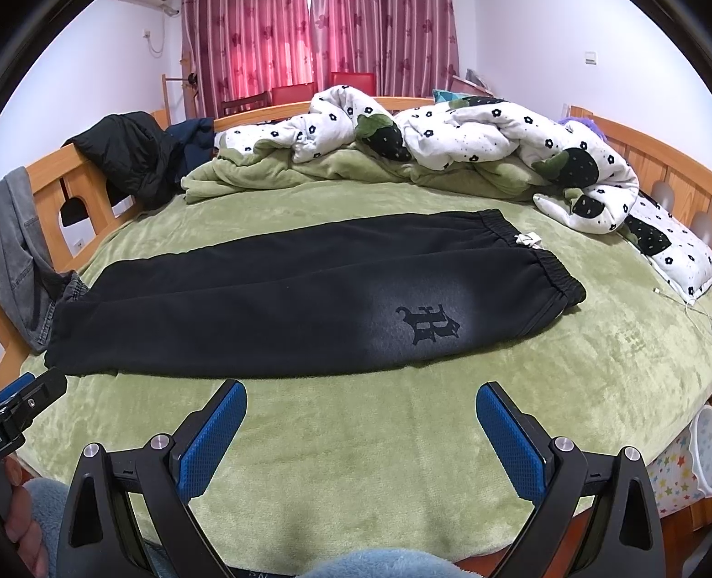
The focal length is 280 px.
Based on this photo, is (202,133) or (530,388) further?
(202,133)

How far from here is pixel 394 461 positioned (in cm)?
21.4

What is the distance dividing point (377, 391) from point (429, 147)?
0.638m

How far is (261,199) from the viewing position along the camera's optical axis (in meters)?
0.754

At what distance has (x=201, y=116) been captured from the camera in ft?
6.260

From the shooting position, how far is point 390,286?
0.353 meters

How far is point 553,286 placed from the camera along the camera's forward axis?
34.9cm

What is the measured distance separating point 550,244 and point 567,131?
382 millimetres

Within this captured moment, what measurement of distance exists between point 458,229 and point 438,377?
1.067ft

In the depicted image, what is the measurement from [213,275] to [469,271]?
41.9cm

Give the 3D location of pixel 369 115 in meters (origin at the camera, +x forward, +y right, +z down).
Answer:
(0.721, 0.037, -0.515)

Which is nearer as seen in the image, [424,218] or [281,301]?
[281,301]

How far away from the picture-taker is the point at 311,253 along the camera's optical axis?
0.483 metres

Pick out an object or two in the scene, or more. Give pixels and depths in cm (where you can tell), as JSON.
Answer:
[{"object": "dark printed emblem", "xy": [428, 323], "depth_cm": 31.8}, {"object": "elastic waistband", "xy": [556, 270], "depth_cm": 36.0}, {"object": "white drawstring", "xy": [529, 239], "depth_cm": 43.0}, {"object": "crumpled white flowered quilt", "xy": [470, 129], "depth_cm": 61.8}, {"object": "white cable", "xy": [688, 307]}]

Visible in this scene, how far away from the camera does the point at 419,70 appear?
187.7cm

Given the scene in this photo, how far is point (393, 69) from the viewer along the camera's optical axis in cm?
185.3

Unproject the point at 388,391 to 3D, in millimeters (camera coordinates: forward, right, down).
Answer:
(273, 33, 105)

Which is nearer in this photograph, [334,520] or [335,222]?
[334,520]
